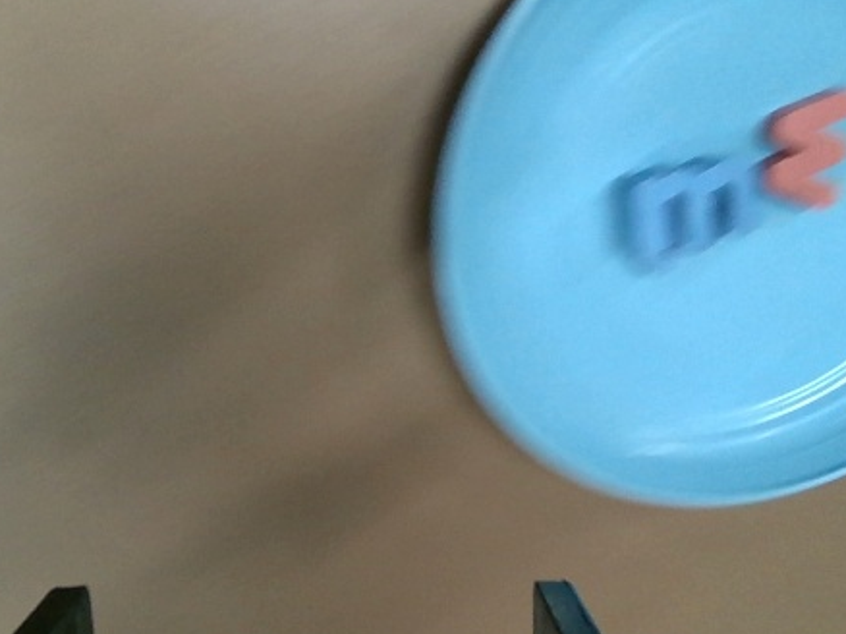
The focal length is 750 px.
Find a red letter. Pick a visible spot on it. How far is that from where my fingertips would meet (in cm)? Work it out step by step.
Where the fingertips would meet: pixel (316, 594), depth ≈ 16.4 cm
Red letter: pixel (812, 151), depth ≈ 22.3 cm
Forward = object depth - fingertip depth = 22.3 - 16.4 = 5.9 cm
Right of the fingertips ≈ 14.5 cm
Down from the fingertips ≈ -11.1 cm
Straight-line distance = √(forward² + right² + down²) = √(5.9² + 14.5² + (-11.1)²) = 19.2 cm
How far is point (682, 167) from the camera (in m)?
0.23
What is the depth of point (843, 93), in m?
0.22
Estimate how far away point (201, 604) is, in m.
0.28
